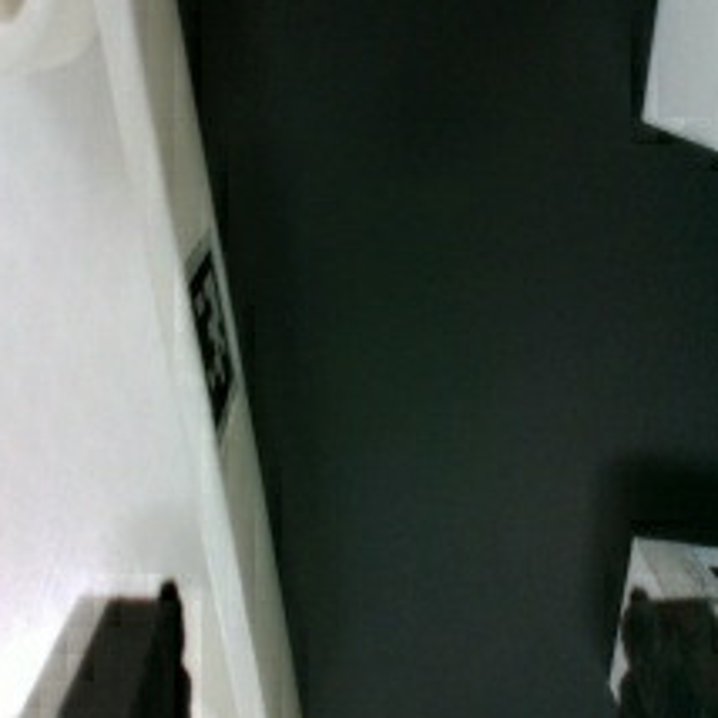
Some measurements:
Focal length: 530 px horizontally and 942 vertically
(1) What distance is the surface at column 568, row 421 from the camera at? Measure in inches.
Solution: Roughly 5.9 inches from the viewpoint.
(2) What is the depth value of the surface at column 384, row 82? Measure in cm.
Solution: About 13.1 centimeters.
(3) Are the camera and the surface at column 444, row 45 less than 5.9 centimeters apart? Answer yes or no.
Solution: No.
